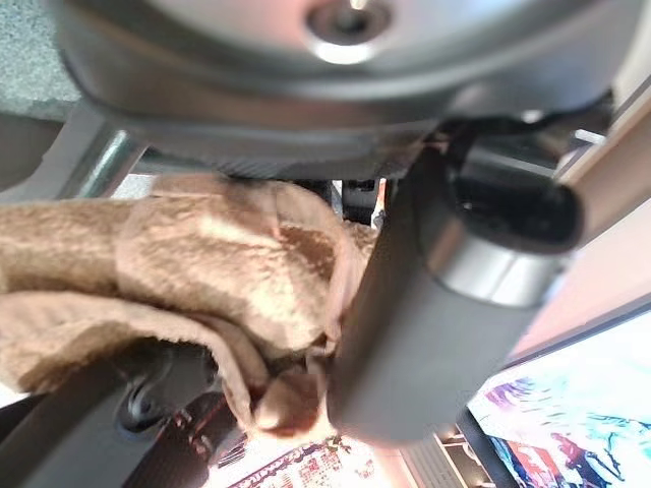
How much is the distance from the spot at pixel (267, 76) to the spot at pixel (480, 318) (m)? Leave out the unit.
Answer: 0.055
How much is the distance from the spot at pixel (584, 221) to the spot at pixel (408, 334) (m)? Leave out the unit.
Answer: 0.038
How much is the distance from the spot at pixel (538, 155) to the spot at pixel (199, 157) (m)? Leave out the unit.
Answer: 0.065
Give the depth of the spot at pixel (267, 76) relative to the camera. Answer in m. Leave out the unit.
Answer: 0.048
Depth estimate for the spot at pixel (199, 157), please. Answer in m. Leave out the unit.
Answer: 0.064
Find the depth of the spot at pixel (408, 334). Answer in m. Leave out the unit.
Answer: 0.065
Depth estimate for the spot at pixel (584, 221), please. Answer in m. Leave out the unit.
Answer: 0.053
